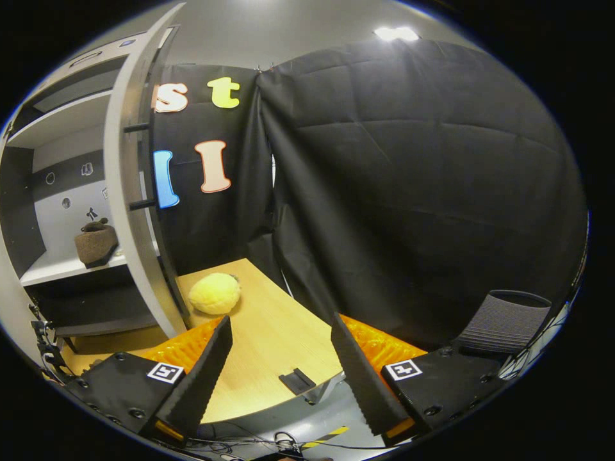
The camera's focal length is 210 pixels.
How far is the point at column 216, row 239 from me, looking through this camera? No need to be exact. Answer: roughly 40 inches
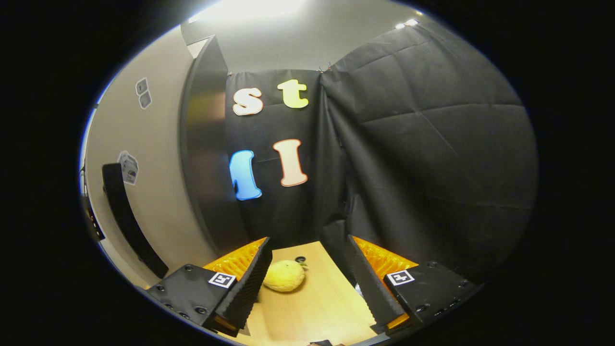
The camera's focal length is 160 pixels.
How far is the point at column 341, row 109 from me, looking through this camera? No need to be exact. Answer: roughly 32 inches
